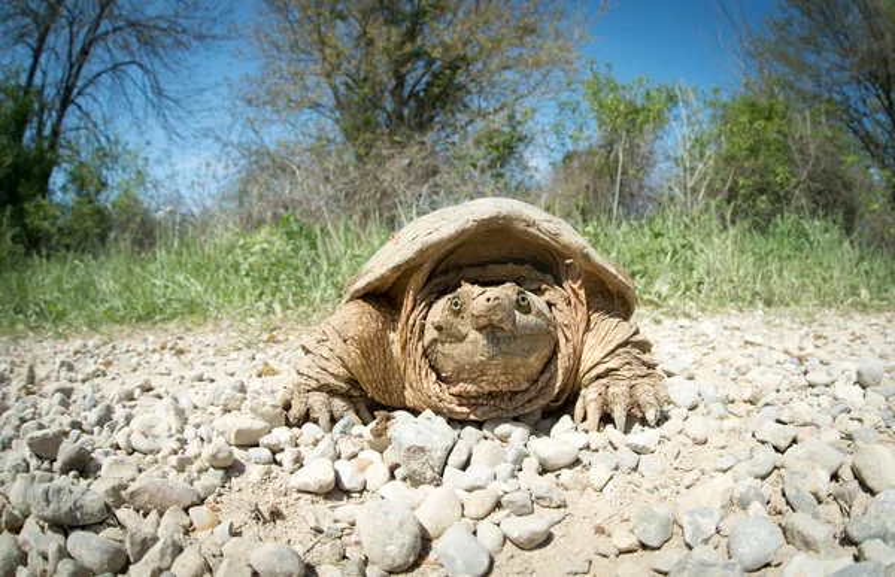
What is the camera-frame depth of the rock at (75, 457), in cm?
38.9
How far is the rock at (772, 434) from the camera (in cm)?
41.1
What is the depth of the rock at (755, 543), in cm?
29.8
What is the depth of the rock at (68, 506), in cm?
32.5
